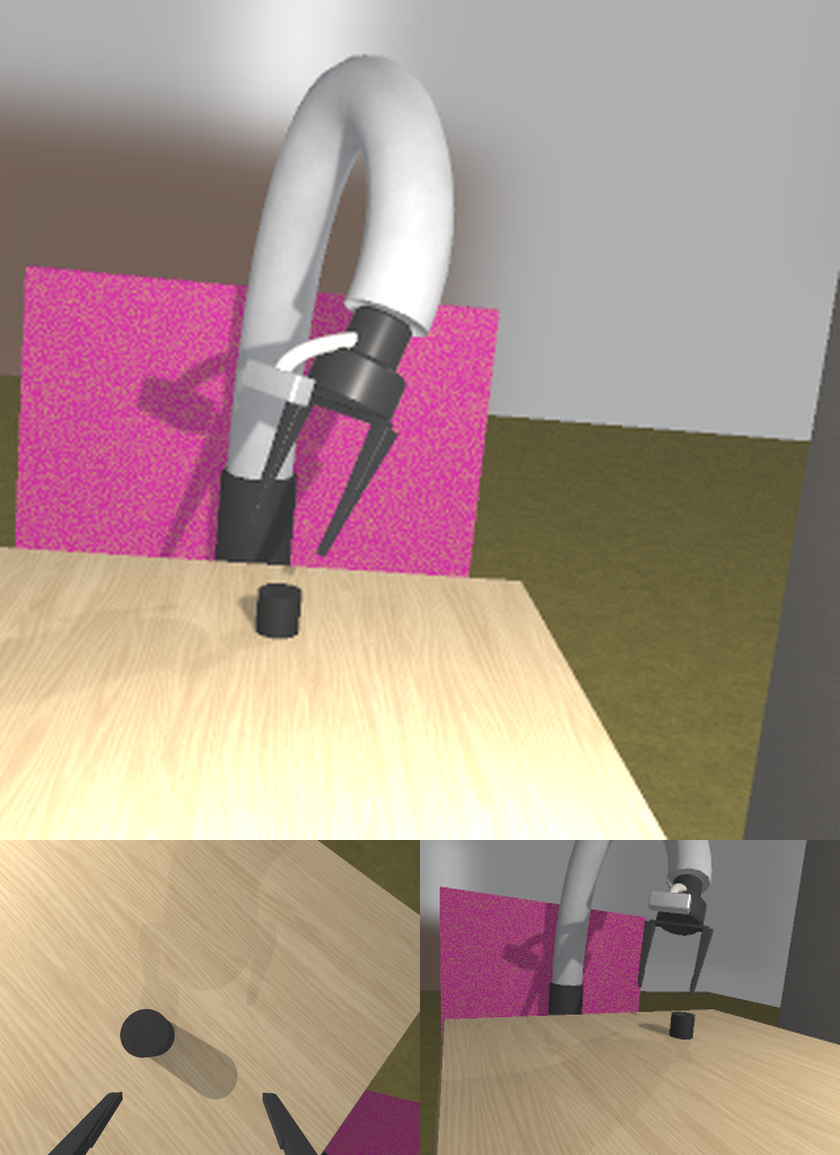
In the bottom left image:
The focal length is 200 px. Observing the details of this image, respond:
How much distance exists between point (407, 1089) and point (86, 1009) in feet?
3.758

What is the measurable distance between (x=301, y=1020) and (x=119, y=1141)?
0.613ft

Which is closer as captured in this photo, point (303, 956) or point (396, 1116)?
point (303, 956)

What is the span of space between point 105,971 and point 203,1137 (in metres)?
0.172

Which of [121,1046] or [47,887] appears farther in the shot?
[47,887]

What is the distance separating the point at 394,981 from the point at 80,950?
32.3cm

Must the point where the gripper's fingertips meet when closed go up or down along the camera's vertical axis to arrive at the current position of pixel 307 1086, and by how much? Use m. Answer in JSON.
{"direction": "down", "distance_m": 0.023}

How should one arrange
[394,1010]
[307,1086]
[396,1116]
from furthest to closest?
[396,1116]
[394,1010]
[307,1086]

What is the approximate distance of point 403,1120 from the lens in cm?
48.4

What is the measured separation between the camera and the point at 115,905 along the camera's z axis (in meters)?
0.211

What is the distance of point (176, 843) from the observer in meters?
0.238

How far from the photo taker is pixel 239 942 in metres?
0.207

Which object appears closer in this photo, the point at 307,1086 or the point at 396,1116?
the point at 307,1086

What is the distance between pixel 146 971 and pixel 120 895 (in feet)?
0.312

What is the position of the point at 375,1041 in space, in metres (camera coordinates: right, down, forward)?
(0.158, 0.042, 0.188)

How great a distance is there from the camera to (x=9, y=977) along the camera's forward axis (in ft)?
0.605

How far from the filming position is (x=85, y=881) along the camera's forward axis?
0.217 meters

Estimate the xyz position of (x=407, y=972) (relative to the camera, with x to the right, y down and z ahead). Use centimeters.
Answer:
(21.0, -2.6, 20.9)

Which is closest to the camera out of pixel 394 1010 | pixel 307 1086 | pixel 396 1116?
pixel 307 1086

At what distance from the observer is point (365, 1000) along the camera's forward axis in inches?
7.79

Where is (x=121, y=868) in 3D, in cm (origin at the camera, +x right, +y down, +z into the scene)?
(-10.1, -14.7, 22.4)

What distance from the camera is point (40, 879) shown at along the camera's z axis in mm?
214

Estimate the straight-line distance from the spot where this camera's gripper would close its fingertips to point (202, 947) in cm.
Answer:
14.2

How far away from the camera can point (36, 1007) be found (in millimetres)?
179

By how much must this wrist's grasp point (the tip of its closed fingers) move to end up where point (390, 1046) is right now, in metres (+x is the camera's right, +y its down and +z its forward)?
(0.181, -0.008, 0.076)

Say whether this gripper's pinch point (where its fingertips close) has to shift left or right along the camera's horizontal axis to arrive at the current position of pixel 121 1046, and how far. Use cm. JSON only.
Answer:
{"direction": "left", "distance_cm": 6.9}

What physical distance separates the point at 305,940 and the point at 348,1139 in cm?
64.5
